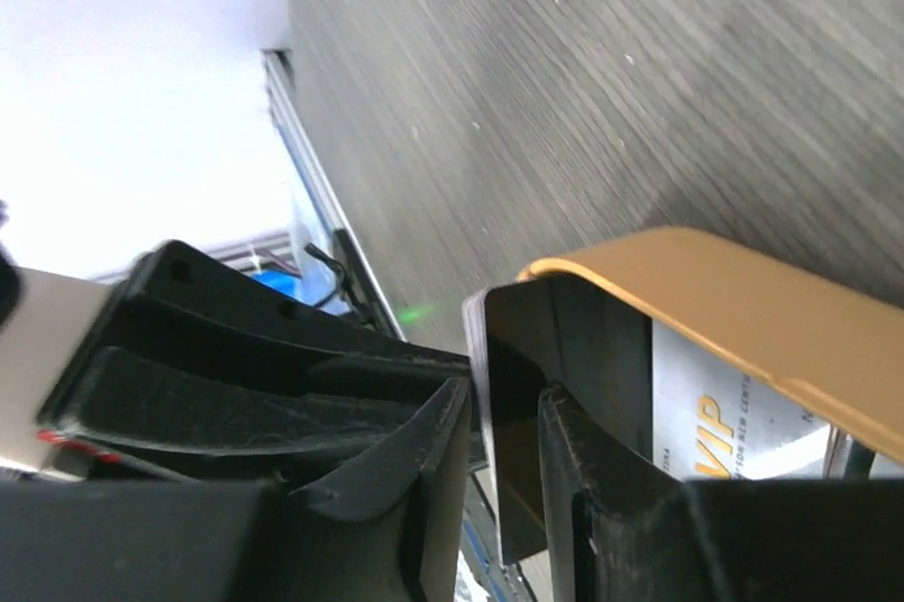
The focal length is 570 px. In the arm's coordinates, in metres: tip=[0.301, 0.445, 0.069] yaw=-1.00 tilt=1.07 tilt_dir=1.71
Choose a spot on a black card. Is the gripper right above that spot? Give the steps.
Black card: pixel (508, 353)
Where the gripper would land: (650, 336)
Offset right in the image ≈ 0.007 m (measured parallel to the ground, though from here the point appears left of the landing spot)
Offset up in the image ≈ 0.015 m (measured parallel to the ground, though from here the point appears below the landing spot)
Image right, in the arm's axes = (cos(yaw), sin(yaw)) = (cos(-1.00), sin(-1.00)) = (0.540, -0.841)
Image up, in the arm's axes = (-sin(yaw), cos(yaw)) = (0.841, 0.540)
Move = offset right × image right + offset up × image up = 0.007 × (0.540, -0.841) + 0.015 × (0.841, 0.540) = (0.016, 0.002) m
New position = tip + move = (0.301, 0.445) + (0.016, 0.002) = (0.317, 0.447) m
Distance to move = √(0.016² + 0.002²) = 0.016 m
Lined up (within 0.02 m)? 0.016 < 0.02, so yes
